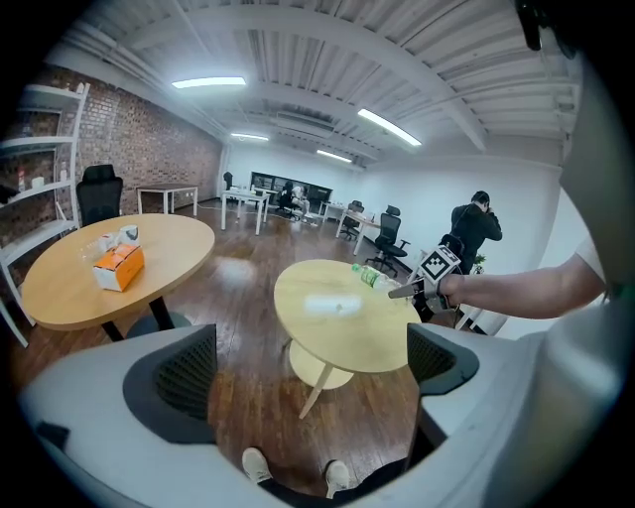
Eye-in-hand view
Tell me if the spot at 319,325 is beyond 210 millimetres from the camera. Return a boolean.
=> true
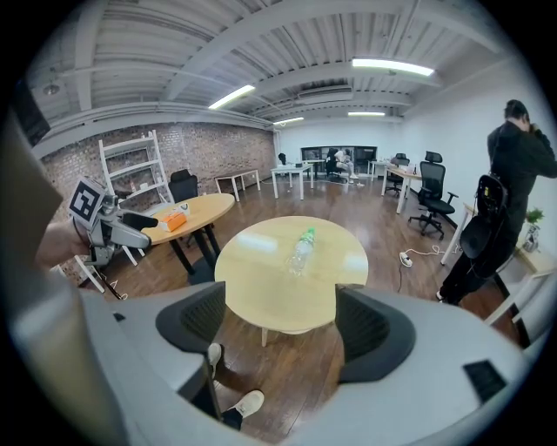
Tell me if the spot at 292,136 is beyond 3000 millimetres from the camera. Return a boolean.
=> true
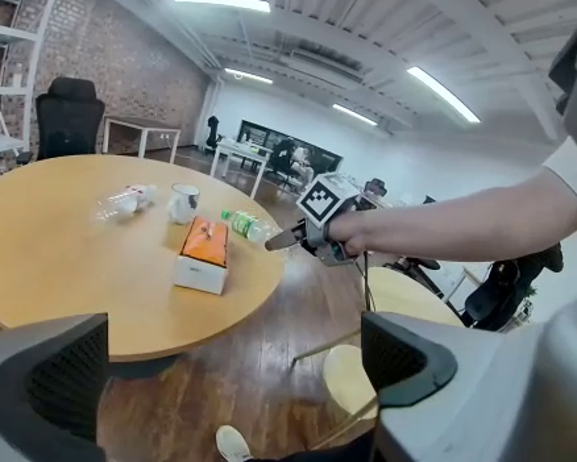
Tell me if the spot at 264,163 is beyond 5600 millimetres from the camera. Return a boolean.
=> false
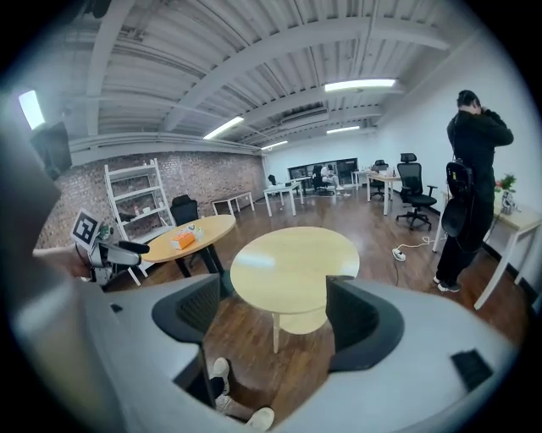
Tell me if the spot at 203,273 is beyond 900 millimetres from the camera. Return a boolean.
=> true
